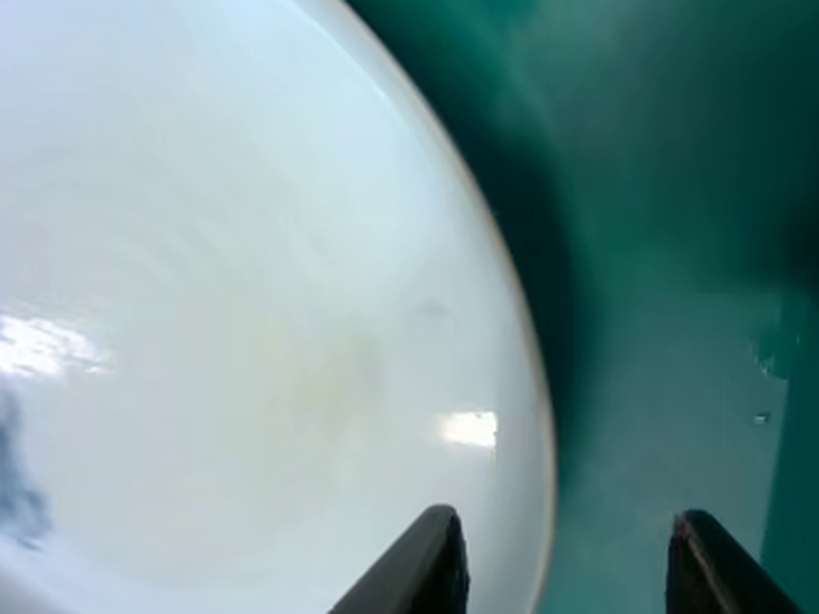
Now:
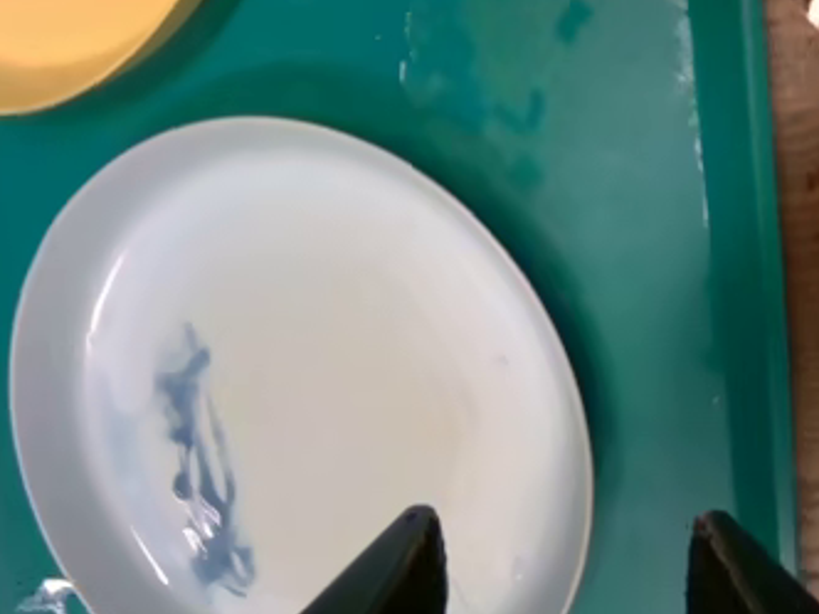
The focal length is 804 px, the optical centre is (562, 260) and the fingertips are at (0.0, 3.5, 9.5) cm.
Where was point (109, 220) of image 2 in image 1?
out of view
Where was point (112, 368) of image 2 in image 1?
out of view
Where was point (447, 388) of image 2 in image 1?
[342, 335]
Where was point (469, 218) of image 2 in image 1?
[397, 74]
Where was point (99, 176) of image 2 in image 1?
out of view
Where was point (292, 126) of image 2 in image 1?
out of view
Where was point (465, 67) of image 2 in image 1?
out of view
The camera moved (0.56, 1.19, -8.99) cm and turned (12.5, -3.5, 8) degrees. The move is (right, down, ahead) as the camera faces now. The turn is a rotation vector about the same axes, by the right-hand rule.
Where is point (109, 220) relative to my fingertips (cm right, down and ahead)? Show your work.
Match in image 1: out of view, so can't triangulate
Estimated depth ≈ 24.3 cm
Right of the camera = (x - centre x) * depth / focal length = (109 - 562) * 24.3 / 804 = -13.7 cm
Down from the camera = (y - centre y) * depth / focal length = (220 - 260) * 24.3 / 804 = -1.2 cm
Offset = (right, down, depth) - fingertips = (-13.7, -1.2, 24.3) - (0.0, 3.5, 9.5) = (-13.7, -4.7, 14.8) cm
Between the fingers? no
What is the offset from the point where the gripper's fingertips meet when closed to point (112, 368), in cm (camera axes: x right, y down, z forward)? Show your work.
Match in image 1: out of view, so can't triangulate
Estimated depth ≈ 26.1 cm
Right of the camera ≈ -14.8 cm
Down from the camera ≈ 3.5 cm
Offset = (right, down, depth) - fingertips = (-14.8, 3.5, 26.1) - (0.0, 3.5, 9.5) = (-14.8, 0.0, 16.6) cm
Between the fingers? no
